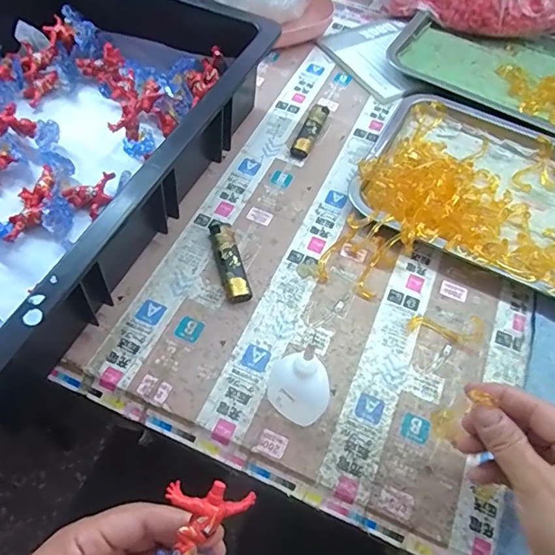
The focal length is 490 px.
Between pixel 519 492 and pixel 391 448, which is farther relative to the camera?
pixel 391 448

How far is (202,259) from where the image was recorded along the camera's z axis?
17.34 inches

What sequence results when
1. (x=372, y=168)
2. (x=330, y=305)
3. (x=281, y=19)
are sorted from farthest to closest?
(x=281, y=19), (x=372, y=168), (x=330, y=305)

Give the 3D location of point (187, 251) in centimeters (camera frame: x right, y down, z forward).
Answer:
(-8.2, -2.3, 44.3)

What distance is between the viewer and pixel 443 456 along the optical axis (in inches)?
14.18

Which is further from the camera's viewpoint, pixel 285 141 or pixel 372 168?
pixel 285 141

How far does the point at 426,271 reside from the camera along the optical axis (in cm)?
45.1

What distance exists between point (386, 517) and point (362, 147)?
14.38 inches

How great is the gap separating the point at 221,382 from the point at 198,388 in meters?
0.018

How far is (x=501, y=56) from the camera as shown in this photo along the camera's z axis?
63.8 centimetres

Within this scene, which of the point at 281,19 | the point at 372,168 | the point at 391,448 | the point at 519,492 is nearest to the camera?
the point at 519,492

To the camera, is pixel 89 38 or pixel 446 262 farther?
pixel 89 38

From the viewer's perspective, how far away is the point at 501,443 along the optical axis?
0.978ft

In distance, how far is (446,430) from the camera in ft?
1.212

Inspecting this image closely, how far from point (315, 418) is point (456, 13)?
0.571m

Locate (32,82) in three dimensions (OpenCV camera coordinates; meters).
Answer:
(-0.262, -0.208, 0.525)

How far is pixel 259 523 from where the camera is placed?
530mm

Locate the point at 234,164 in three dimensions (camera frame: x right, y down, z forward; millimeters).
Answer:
(-44, -116, 507)

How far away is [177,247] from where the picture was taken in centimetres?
44.6

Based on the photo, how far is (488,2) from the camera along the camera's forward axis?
62.9 centimetres

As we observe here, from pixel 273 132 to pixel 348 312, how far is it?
0.231 meters

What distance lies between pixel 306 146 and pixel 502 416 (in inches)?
12.81

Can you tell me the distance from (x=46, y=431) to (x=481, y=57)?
104.6 centimetres
